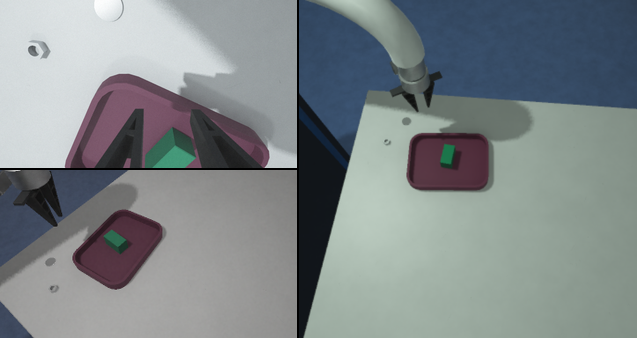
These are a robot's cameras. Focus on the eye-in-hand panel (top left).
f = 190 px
Please determine how far apart the coin at pixel (108, 9) and the block at pixel (171, 151) are.
I get 150 mm.
Tell me the distance between the nut at pixel (32, 52) and the tray at pixel (154, 123).
About 145 mm apart.
How far off is the coin at pixel (108, 9) from whoever took this picture?
It's about 172 mm away.
Compare the depth of the nut at pixel (32, 52) and the tray at pixel (154, 123). Which is farther?
Farther: the tray
Which one is less deep in the scene, point (131, 42) or point (250, 118)?
Going with point (131, 42).
Work out how far point (250, 118) is from point (59, 34).
I'd say 222 mm.
